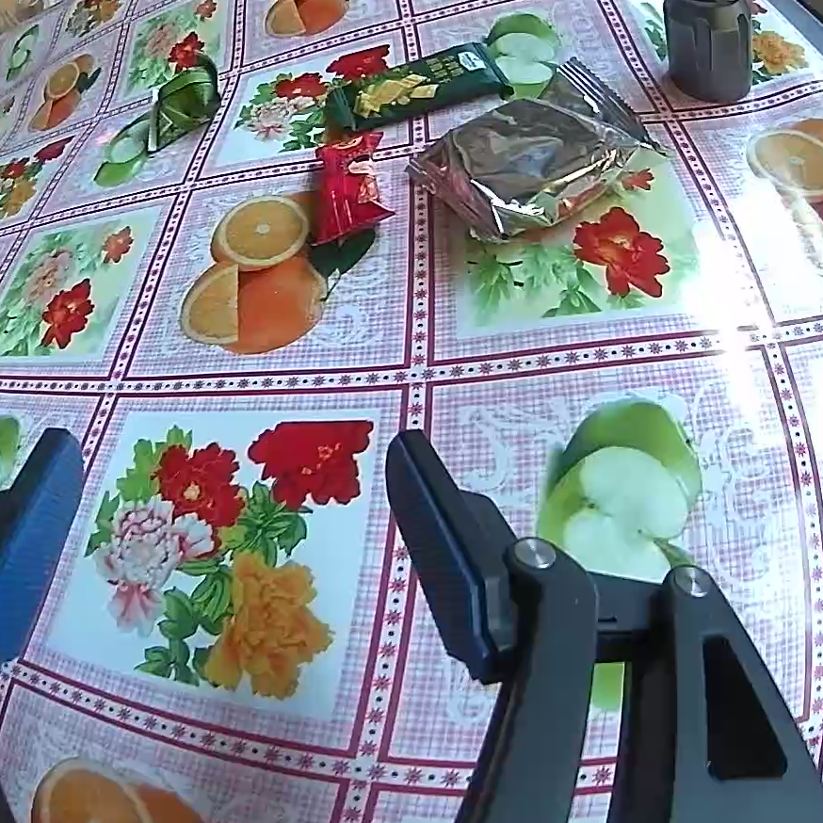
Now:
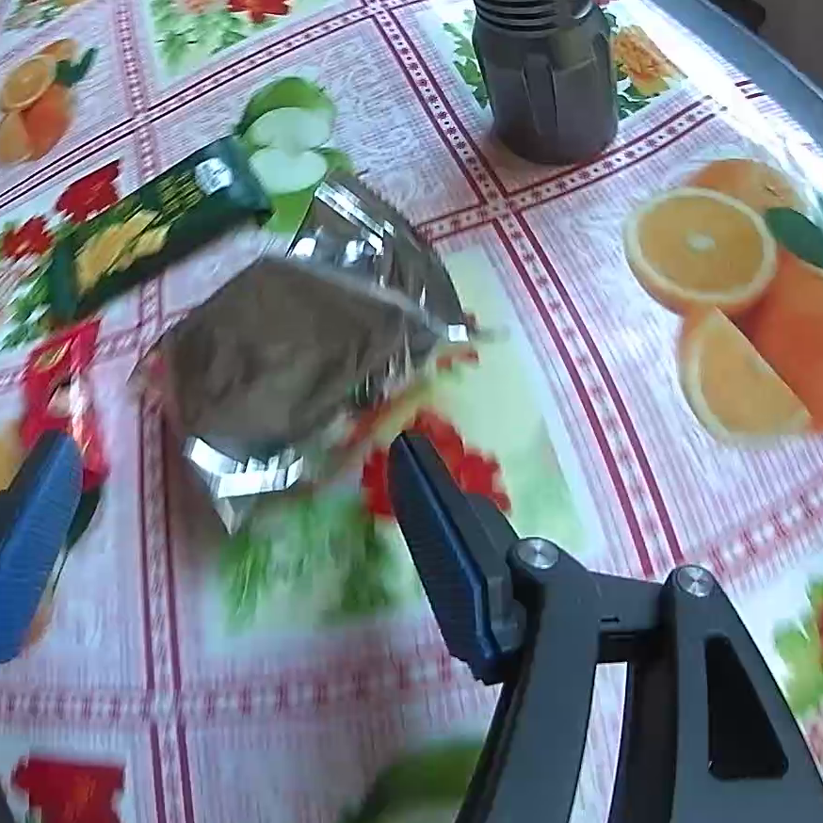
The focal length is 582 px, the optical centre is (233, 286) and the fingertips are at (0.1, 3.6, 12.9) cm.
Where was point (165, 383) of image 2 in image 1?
[445, 161]
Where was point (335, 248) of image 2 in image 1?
[567, 103]
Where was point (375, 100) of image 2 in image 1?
[588, 40]
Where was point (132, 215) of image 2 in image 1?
[405, 75]
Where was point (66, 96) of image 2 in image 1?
out of view
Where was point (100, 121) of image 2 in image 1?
[371, 16]
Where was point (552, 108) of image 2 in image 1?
[708, 57]
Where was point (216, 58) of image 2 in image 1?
out of view
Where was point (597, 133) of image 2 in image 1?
[736, 88]
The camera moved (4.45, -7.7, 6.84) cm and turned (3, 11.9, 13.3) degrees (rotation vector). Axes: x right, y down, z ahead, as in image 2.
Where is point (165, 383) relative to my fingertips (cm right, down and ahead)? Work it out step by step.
Same point in image 1: (445, 161)
Lens distortion: too large to triangulate
Estimated depth ≈ 15.6 cm
Right of the camera = (x − centre x) × depth ÷ focal length = (165 − 233) × 15.6 ÷ 582 = -1.8 cm
Down from the camera = (y − centre y) × depth ÷ focal length = (383 − 286) × 15.6 ÷ 582 = 2.6 cm
From the fingertips = (right, down, depth) − fingertips = (-1.8, 2.6, 15.6) − (0.1, 3.6, 12.9) = (-1.9, -1.0, 2.7) cm
If I closed now, would that point be between the fingertips? no
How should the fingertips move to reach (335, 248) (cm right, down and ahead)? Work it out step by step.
Same point in image 1: (567, 103)
Lens distortion: too large to triangulate
Estimated depth ≈ 15.1 cm
Right of the camera = (x − centre x) × depth ÷ focal length = (335 − 233) × 15.1 ÷ 582 = 2.6 cm
Down from the camera = (y − centre y) × depth ÷ focal length = (248 − 286) × 15.1 ÷ 582 = -1.0 cm
From the fingertips = (right, down, depth) − fingertips = (2.6, -1.0, 15.1) − (0.1, 3.6, 12.9) = (2.5, -4.6, 2.2) cm
If I closed now, would that point be between the fingertips? no
